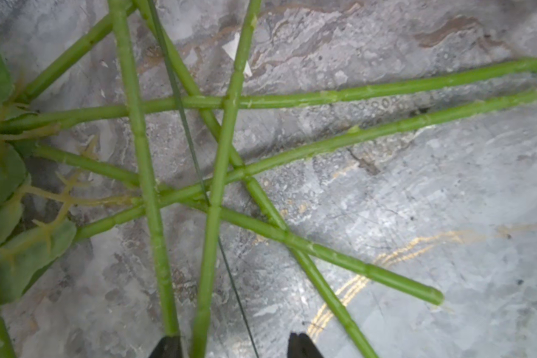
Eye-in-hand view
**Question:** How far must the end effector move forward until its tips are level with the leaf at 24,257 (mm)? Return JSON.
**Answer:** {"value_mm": 21}

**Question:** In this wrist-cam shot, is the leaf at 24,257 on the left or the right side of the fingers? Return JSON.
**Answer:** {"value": "left"}

